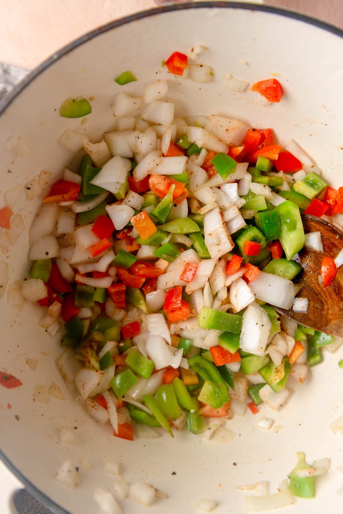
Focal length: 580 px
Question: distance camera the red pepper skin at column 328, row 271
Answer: 319 mm

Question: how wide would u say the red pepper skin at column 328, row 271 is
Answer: 9 mm

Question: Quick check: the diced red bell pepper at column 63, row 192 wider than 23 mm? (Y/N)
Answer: N

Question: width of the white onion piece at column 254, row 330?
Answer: 15 mm

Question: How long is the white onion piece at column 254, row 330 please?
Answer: 28 mm

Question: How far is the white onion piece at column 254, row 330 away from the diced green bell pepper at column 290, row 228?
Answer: 58 mm

